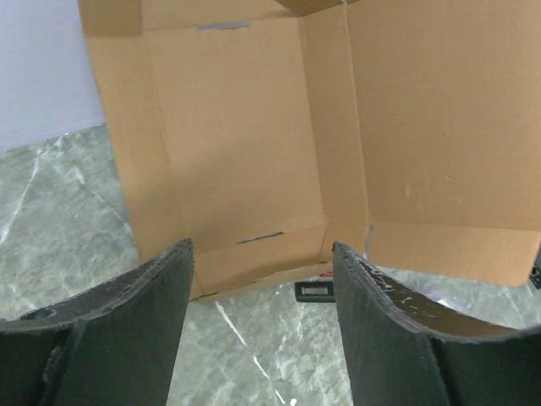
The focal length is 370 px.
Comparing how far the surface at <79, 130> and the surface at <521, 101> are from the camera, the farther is the surface at <79, 130>.
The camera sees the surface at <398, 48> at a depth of 35 cm.
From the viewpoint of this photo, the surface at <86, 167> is 48 cm away.
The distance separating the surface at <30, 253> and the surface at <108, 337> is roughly 41 cm.
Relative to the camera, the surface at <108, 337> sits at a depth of 7 cm.
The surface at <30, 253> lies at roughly 41 cm from the camera.
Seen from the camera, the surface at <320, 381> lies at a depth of 40 cm.
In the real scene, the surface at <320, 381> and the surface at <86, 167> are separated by 40 cm, point to point.
